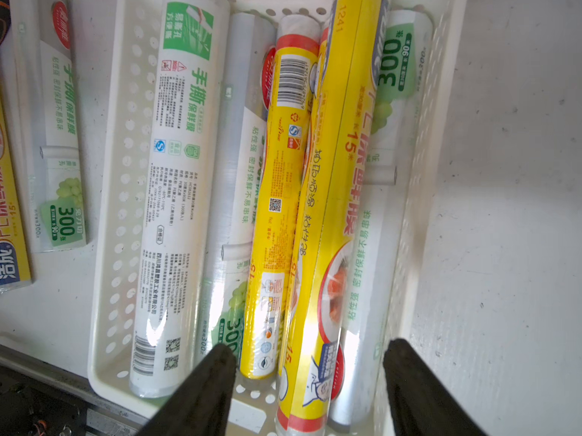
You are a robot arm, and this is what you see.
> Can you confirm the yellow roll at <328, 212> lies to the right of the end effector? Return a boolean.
true
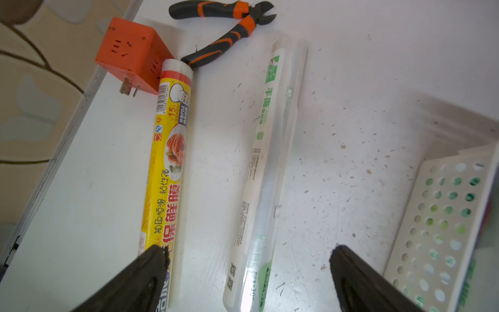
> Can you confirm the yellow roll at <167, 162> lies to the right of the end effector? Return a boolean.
false
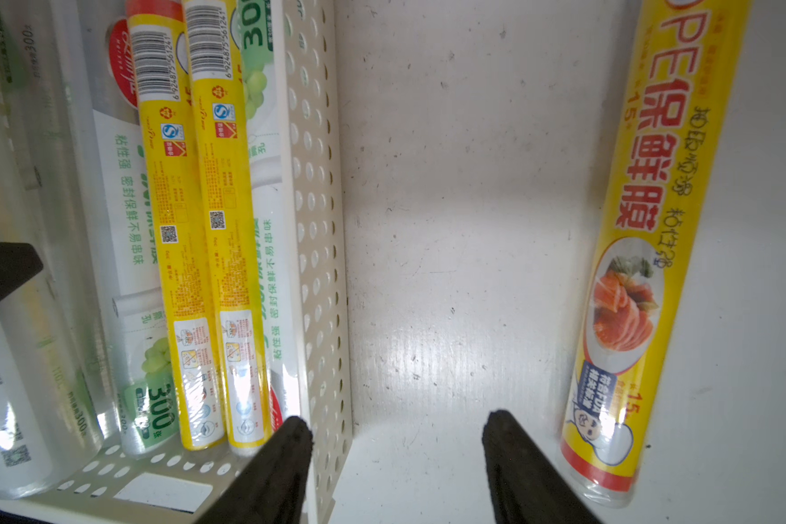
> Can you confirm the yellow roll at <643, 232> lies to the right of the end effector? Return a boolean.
true
